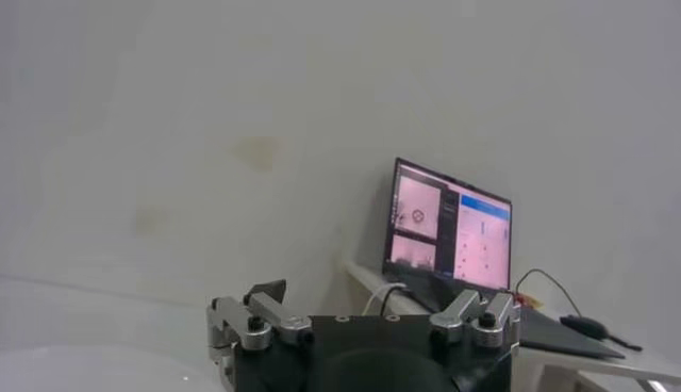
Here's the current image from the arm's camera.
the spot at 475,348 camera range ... 0.145 m
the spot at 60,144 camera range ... 0.566 m
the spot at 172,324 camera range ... 0.578 m
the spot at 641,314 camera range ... 1.146 m
